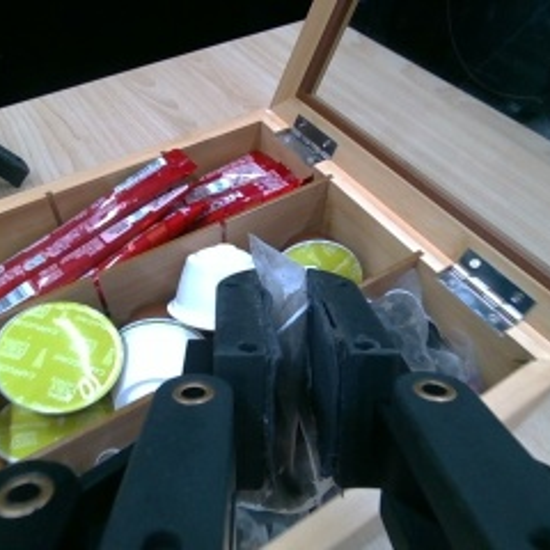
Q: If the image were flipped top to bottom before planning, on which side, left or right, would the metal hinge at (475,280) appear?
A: right
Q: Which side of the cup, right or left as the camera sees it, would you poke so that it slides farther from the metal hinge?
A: right
